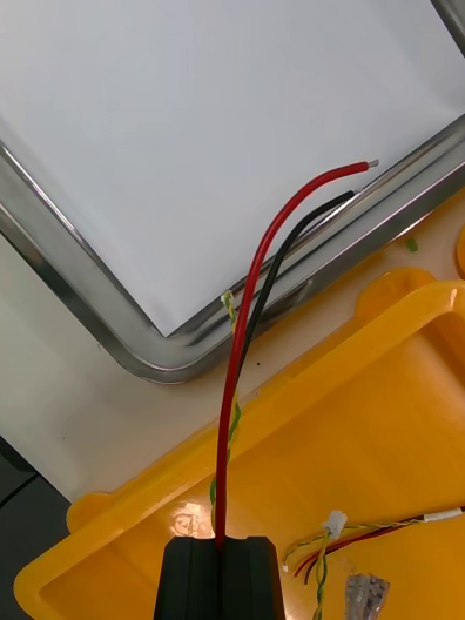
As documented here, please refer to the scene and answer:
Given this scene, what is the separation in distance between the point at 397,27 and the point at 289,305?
14.4 centimetres

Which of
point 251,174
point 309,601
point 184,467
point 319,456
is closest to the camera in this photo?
point 184,467

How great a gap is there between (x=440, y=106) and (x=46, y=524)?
0.618 m

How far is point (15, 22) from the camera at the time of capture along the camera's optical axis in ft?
0.774

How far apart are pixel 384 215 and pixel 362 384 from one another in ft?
0.343

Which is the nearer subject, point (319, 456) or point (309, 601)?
point (319, 456)

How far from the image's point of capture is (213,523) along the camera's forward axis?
1.024ft

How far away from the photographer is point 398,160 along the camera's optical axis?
24.4 centimetres

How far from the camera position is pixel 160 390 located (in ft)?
0.962

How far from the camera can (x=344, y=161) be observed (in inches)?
9.65

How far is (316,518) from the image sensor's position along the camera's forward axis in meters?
0.308

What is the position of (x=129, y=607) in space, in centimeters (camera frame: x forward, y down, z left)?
(30.5, 20.3, 7.0)

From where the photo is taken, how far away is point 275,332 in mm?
279

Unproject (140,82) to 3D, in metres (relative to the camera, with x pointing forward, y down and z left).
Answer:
(0.240, -0.117, 0.048)

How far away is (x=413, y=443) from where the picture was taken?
0.948 feet

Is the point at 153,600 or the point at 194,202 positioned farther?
the point at 153,600

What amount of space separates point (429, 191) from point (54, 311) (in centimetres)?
21.9

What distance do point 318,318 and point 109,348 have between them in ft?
0.397

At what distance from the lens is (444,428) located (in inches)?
11.23

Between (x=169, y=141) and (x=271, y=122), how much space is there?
54 millimetres

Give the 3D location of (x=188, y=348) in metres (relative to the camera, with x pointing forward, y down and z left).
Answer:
(0.265, 0.022, 0.025)

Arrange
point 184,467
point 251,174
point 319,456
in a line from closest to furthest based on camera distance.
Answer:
point 184,467 → point 251,174 → point 319,456

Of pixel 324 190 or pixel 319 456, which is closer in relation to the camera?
pixel 324 190
